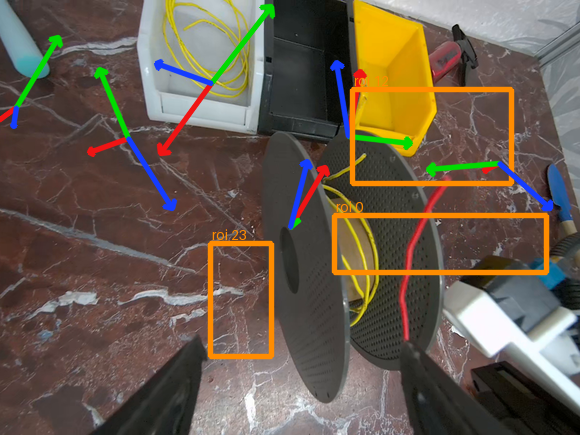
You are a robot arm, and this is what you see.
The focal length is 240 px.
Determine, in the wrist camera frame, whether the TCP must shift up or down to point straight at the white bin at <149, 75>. Up
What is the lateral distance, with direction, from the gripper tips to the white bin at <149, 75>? Left: 15.1 centimeters
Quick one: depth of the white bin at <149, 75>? 25.0 centimeters
